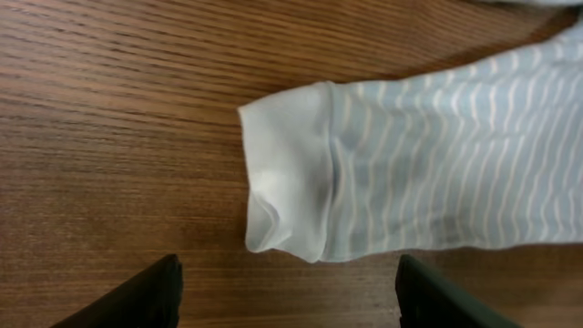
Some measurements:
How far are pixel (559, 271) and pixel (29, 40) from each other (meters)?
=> 0.293
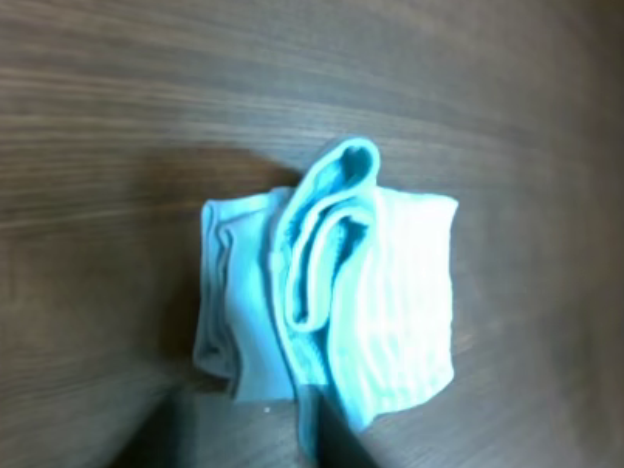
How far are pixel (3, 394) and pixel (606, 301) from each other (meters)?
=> 0.680
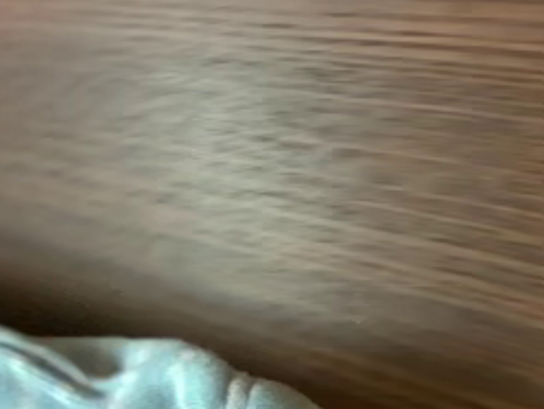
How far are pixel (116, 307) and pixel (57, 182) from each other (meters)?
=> 0.034
